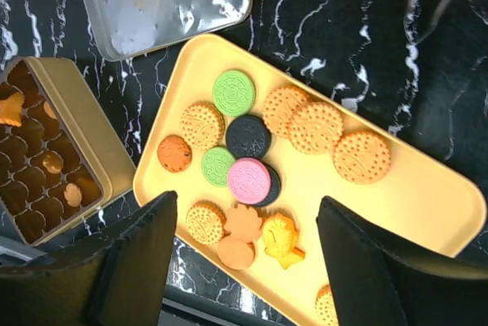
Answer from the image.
If a banner gradually covered the image from the top down, which of the lid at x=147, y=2 or the orange cookie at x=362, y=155 would be hidden first? the lid
Scanning the picture left to right like English text, which would you reach first, the lid or the orange cookie? the lid
Ignoring the half of the frame that the part of the yellow tray at x=423, y=201 is in, which half remains to look at, right or left? left
In a NumPy image array indexed as img[row, col] with row 0 at the top, is the row index of the lid larger than that of the orange cookie? no
Would moving the lid rightward in the camera view bring it horizontally closer to the orange cookie? yes
The yellow tray at x=423, y=201 would fall on which page of a book spread, right or left, if the image is printed as-is? right
